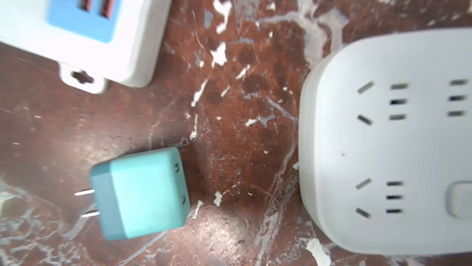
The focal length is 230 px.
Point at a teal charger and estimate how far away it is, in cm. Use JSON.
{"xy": [139, 187], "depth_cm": 12.1}
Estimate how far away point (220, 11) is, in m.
0.131
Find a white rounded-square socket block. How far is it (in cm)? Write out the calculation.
Pixel: (421, 107)
Edge pixels: (421, 31), (421, 254)
Apparent size = 254 - 31 = 223 px
True size ≈ 9.7 cm
Distance = focal length * true size / apparent size = 230 * 9.7 / 223 = 10.0 cm
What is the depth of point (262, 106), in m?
0.136
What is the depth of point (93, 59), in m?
0.109
